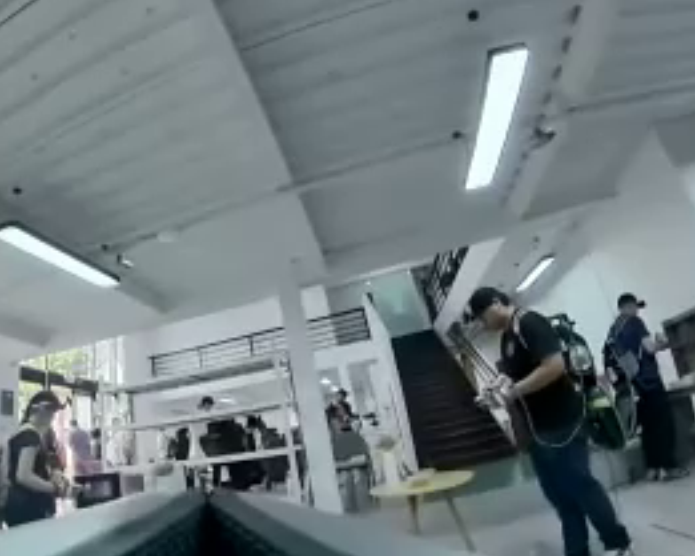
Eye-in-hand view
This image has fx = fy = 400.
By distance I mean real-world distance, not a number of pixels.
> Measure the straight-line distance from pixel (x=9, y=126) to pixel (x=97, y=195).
Roughly 0.82 m in a straight line.
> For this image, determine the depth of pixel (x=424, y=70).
Roughly 2.32 m from the viewpoint.
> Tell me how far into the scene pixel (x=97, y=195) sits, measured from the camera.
Pixel (x=97, y=195) sits about 2.38 m away.
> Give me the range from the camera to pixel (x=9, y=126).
Roughly 1.62 m.
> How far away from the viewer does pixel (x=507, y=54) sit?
Around 1.80 m.
